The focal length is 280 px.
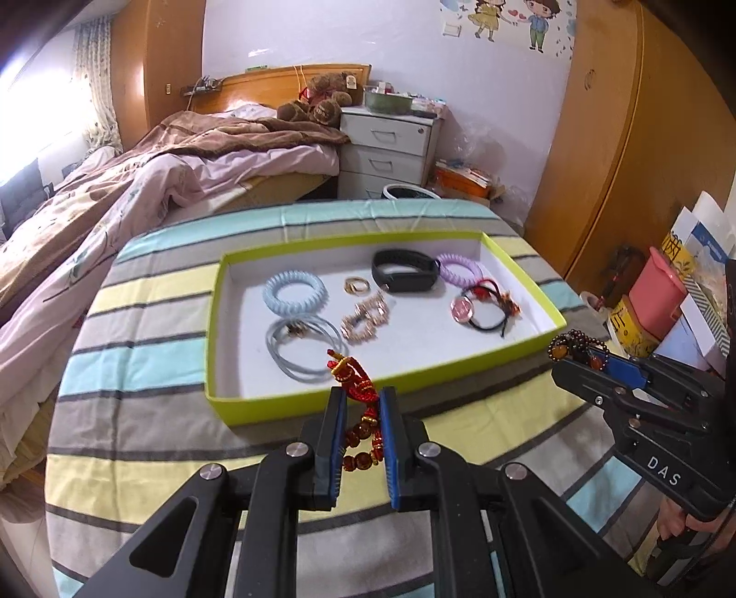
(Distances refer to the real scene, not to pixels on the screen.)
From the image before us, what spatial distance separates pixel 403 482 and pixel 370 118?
1256mm

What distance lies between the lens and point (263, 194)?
2.717ft

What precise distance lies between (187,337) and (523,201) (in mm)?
1730

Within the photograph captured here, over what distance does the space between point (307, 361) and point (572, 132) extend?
4.574 ft

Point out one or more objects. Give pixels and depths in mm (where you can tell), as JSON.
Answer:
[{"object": "purple coil tie", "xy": [460, 268]}, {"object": "lime-green tray", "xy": [258, 405], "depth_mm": 145}, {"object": "black band", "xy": [404, 272]}, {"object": "red cord bracelet", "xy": [358, 400]}, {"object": "pink charm", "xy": [483, 313], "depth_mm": 249}, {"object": "pale blue coil tie", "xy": [295, 289]}]

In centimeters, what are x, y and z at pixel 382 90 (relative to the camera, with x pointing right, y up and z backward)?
(9.4, 127.7, -117.4)

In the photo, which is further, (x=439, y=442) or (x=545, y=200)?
(x=545, y=200)

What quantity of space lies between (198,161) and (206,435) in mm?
824

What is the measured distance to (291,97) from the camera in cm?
129.3

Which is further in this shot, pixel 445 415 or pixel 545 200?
pixel 545 200

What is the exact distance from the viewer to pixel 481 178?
4.133 feet

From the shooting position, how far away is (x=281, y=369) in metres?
0.19

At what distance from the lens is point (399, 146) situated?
1.02 m

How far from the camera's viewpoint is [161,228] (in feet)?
1.02

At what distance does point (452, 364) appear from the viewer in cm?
17.1

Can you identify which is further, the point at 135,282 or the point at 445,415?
the point at 135,282

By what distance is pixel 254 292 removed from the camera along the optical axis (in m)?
0.24

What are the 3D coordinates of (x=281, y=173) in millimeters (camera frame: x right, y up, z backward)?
(-289, 514, -854)
